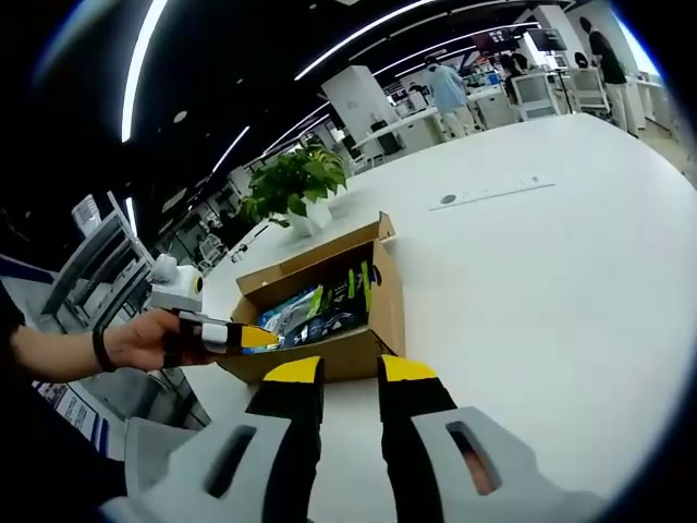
Say the depth of the plant near (294,186). Somewhere near 649 mm.
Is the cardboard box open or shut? The cardboard box is open.
Could you estimate how far the small socket strip near (490,194) is from the camera? It's about 395 mm away.
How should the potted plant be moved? Hold it by the pot, keeping it upright.
I want to know how far the pouch near (346,299) is from the camera. Around 268 mm.
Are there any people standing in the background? Yes, there are.
depth of the white table near (523,283) relative to point (338,453), how much more Roughly 41 mm.
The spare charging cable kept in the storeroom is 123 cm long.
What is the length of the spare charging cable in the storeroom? 123 cm
